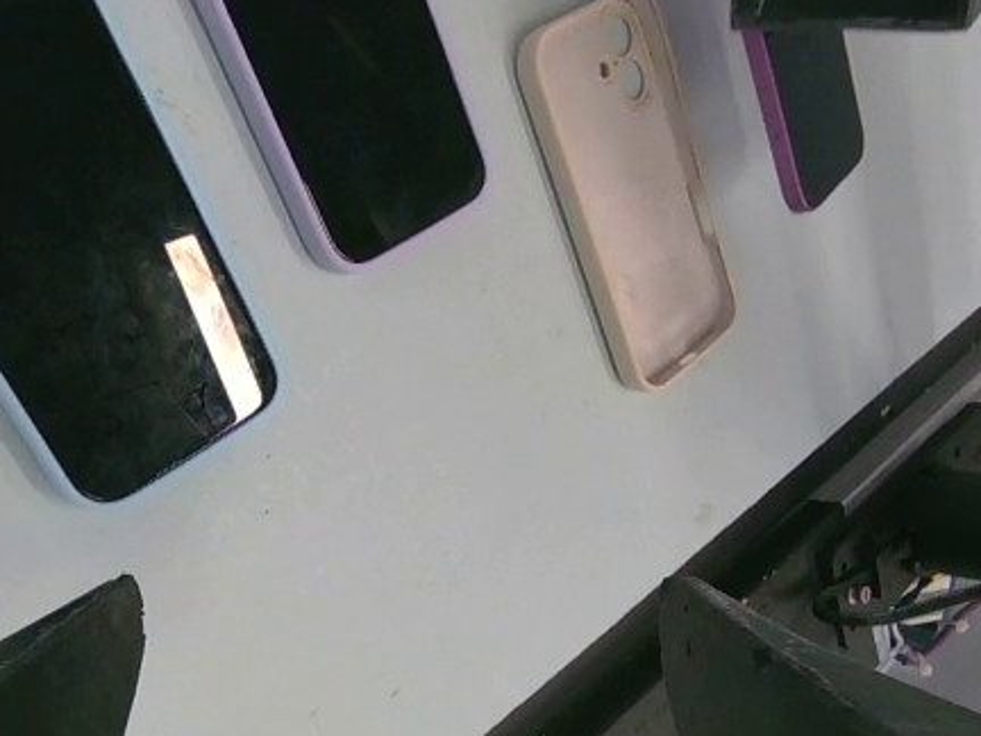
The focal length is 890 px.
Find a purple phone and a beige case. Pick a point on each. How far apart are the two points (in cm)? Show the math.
Purple phone: pixel (800, 67), depth: about 33.3 cm
Beige case: pixel (618, 153), depth: about 36.1 cm
Difference in the image plane: about 6.7 cm
Depth difference = 36.1 - 33.3 = 2.8 cm
Straight-line distance = sqrt(difference in the image plane^2 + depth difference^2) = sqrt(6.7^2 + 2.8^2) = 7.3 cm
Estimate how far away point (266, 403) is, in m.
0.269
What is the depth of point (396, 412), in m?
0.313
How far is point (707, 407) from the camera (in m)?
0.417
